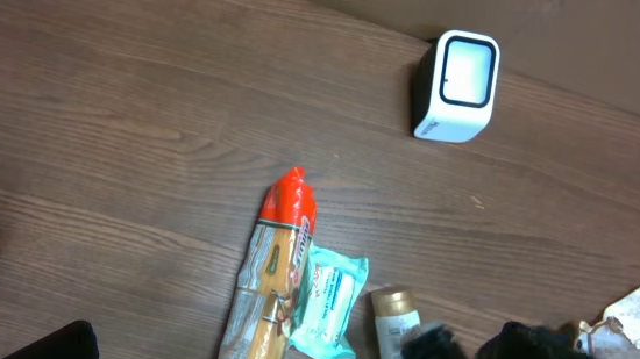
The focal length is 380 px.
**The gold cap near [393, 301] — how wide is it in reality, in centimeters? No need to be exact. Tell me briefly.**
The width of the gold cap near [393, 301] is 5cm.

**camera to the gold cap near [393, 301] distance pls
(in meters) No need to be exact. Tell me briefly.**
In this image, the depth of the gold cap near [393, 301] is roughly 0.44m.

